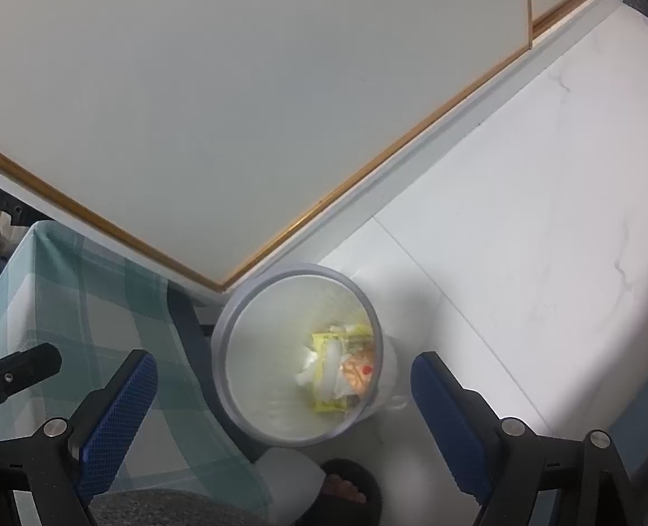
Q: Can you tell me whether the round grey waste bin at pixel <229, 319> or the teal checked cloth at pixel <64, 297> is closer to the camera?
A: teal checked cloth
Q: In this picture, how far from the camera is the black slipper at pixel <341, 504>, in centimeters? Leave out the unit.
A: 41.4
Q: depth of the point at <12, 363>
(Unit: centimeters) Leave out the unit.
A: 11.7
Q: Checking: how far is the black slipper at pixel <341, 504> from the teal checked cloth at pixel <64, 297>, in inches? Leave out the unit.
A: 18.0
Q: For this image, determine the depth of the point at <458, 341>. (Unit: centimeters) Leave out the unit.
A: 50.5
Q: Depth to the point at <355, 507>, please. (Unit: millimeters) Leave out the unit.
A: 412
